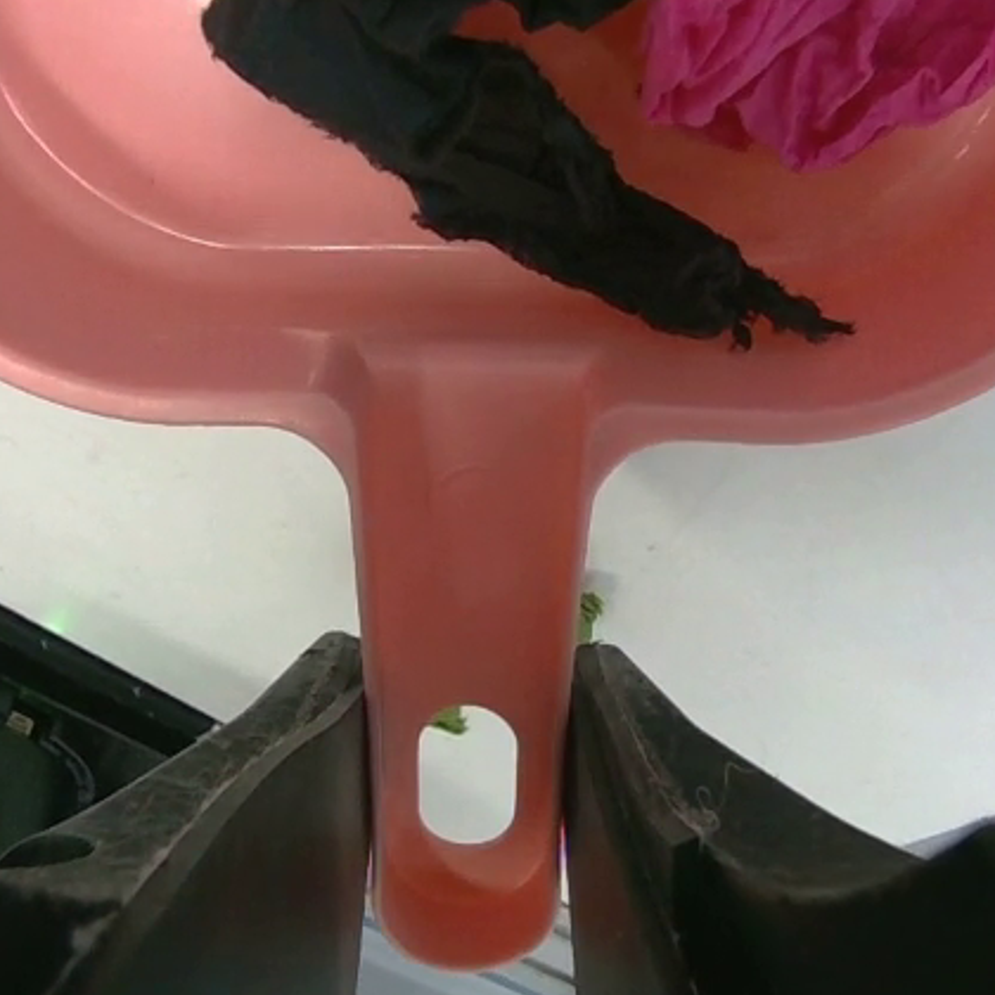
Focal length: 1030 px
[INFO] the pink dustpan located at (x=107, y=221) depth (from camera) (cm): 12.3
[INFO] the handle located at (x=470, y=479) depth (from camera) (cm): 10.7
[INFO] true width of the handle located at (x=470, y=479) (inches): 0.9
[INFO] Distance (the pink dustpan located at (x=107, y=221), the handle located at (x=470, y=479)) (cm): 5.6
